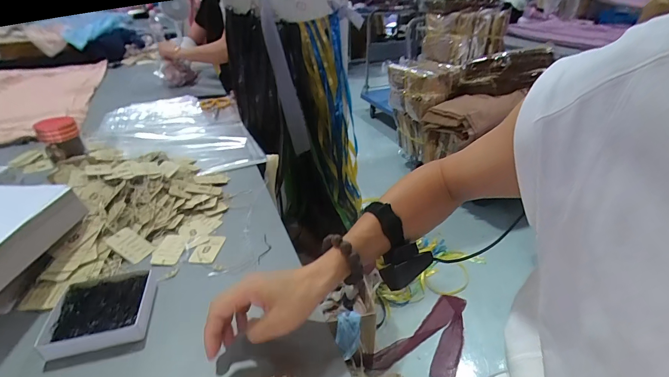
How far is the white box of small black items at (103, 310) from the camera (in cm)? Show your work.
Endpoints: (39, 334), (152, 308)
True size ≈ 14.6 cm
Size in the image = √((152 − 39)² + (334 − 308)²) = 116 px
Focal length ≈ 340 px
Depth = focal length × true size ÷ size in the image = 340 × 14.6 ÷ 116 = 42.8 cm
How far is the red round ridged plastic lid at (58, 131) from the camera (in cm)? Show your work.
Endpoints: (35, 135), (77, 124)
True size ≈ 9.0 cm
Size in the image = √((77 − 35)² + (135 − 124)²) = 43 px
Depth = focal length × true size ÷ size in the image = 340 × 9.0 ÷ 43 = 71.2 cm
